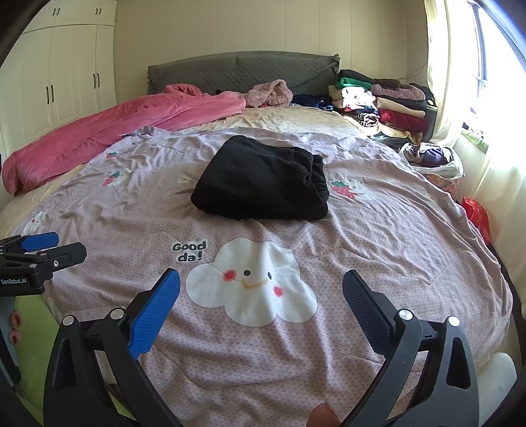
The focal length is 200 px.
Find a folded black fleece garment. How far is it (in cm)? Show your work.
Pixel: (259, 178)
Opposite edges: (204, 170), (329, 196)
Size in pixels = √((329 − 204)² + (196 − 170)²) = 128 px
Physical size ≈ 19.4 cm
Depth = focal length × physical size ÷ size in pixels = 200 × 19.4 ÷ 128 = 30.3 cm
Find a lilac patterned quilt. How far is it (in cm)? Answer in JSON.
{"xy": [377, 230], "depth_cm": 26.9}
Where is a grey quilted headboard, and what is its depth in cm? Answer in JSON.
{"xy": [236, 71], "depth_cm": 172.2}
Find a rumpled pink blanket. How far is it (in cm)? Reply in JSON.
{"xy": [115, 131], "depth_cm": 74.0}
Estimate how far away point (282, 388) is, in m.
0.128
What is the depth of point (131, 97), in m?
2.023
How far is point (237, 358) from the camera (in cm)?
14.7
